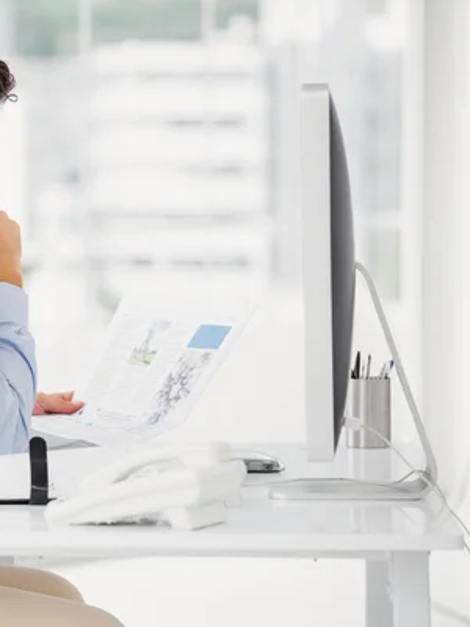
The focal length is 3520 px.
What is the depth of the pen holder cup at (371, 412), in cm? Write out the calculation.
Edge pixels: (369, 377), (369, 449)
Physical size parallel to the image plane ≈ 9.2 cm
Size in the image = 449 - 377 = 72 px
Depth = focal length * physical size / size in the image = 3520 * 9.2 / 72 = 449.8 cm
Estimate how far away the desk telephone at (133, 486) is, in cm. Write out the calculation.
Edge pixels: (47, 505), (225, 504)
Physical size parallel to the image plane ≈ 19.0 cm
Size in the image = sqrt((225 - 47)^2 + (505 - 504)^2) = 178 px
Depth = focal length * physical size / size in the image = 3520 * 19.0 / 178 = 375.7 cm
